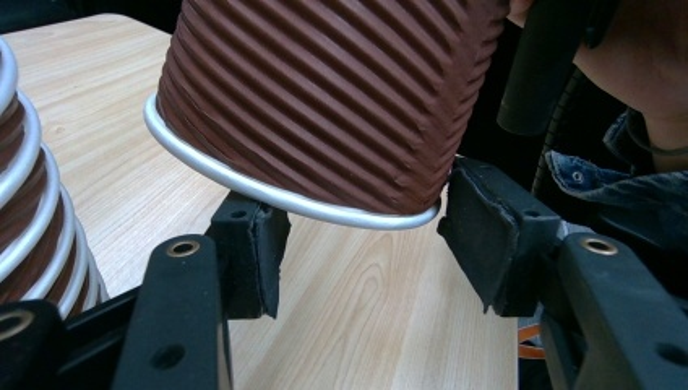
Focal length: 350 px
is the cup @ (x=325, y=98) further away than 4 centimetres from cam
Reply YES or NO.
=> YES
farther from camera: the surface at (x=289, y=290) than the surface at (x=325, y=62)? Reply YES or NO.
=> YES
What's the range from the camera to the surface at (x=435, y=220), in cm? Reply in plain English.
=> Looking through the camera, the surface at (x=435, y=220) is about 33.8 centimetres away.
